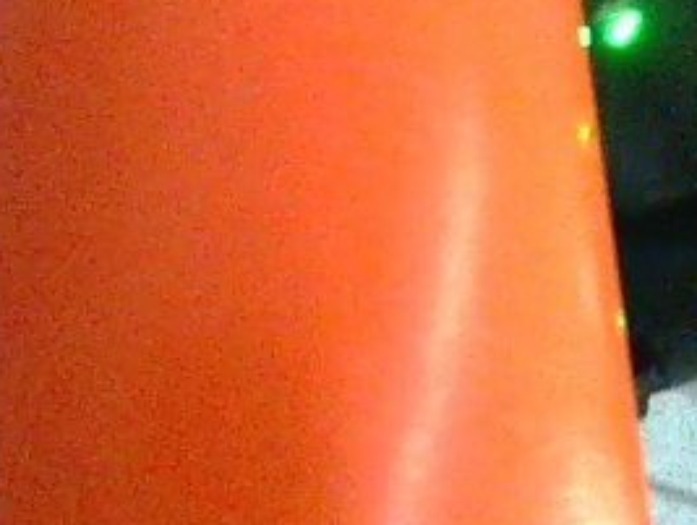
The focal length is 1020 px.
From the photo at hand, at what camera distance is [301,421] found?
0.046 m

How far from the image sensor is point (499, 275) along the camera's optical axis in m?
0.054

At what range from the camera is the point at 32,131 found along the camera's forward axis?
0.160ft

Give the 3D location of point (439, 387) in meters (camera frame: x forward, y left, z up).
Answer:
(0.050, -0.004, -0.006)

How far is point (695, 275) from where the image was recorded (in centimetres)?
24.7

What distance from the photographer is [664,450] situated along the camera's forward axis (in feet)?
1.785

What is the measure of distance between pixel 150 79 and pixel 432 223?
0.016 m

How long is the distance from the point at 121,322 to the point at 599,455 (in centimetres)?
2.6

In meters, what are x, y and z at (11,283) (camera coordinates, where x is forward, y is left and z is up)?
(0.047, 0.016, -0.001)

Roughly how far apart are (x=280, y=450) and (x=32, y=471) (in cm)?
1.1

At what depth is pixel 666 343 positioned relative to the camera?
0.840ft

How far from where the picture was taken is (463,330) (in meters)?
0.051

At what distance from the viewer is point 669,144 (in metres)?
0.226

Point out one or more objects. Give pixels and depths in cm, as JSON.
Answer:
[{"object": "bottle", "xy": [207, 259], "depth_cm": 4.7}]

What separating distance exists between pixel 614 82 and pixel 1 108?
0.185 metres
